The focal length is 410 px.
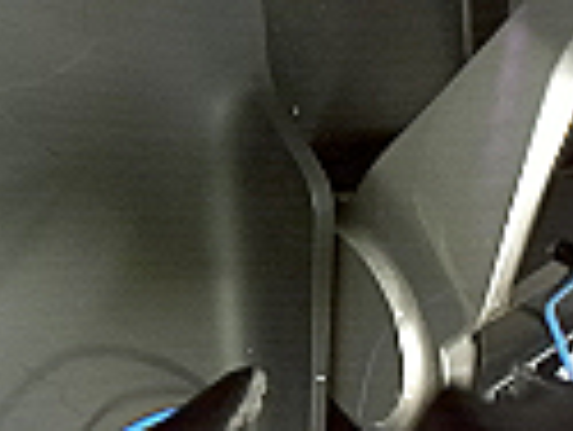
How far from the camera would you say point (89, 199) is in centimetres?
17.1

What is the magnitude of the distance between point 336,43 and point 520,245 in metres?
0.166

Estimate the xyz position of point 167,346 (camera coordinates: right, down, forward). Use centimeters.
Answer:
(-5.7, 6.3, 19.9)

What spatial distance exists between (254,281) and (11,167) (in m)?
0.109

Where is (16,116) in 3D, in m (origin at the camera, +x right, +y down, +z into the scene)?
(-0.097, -0.035, 0.154)

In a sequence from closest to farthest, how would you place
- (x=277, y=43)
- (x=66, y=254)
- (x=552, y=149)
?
(x=552, y=149), (x=66, y=254), (x=277, y=43)

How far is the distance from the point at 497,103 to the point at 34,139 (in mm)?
165

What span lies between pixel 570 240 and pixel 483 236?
2.6 centimetres

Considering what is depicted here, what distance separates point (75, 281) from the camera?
17.4 centimetres

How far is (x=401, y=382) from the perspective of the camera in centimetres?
16.7

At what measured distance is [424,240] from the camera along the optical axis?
158 millimetres

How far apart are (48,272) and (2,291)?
0.016m

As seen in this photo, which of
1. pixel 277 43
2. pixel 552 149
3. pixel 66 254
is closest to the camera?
pixel 552 149

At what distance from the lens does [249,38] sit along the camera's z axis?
18.9 centimetres

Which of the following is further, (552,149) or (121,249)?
(121,249)

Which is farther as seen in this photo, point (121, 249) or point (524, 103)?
point (121, 249)

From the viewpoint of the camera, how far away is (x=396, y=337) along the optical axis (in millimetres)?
164

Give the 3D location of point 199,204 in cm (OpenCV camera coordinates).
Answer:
(-4.0, -0.5, 19.2)

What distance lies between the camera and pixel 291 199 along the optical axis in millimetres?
180

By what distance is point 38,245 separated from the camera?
16.5 centimetres

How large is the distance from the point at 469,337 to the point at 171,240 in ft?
0.434

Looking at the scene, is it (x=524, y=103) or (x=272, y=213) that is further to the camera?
(x=272, y=213)

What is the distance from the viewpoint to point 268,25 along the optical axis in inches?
8.78
